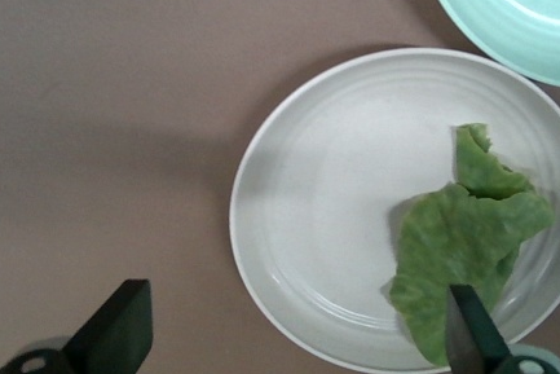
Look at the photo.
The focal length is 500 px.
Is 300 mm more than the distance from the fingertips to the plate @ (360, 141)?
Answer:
yes
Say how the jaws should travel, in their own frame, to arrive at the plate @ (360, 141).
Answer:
right 26 mm, up 39 mm, forward 121 mm
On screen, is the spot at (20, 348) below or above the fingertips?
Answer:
below
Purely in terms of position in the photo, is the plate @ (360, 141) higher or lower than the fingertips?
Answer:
higher
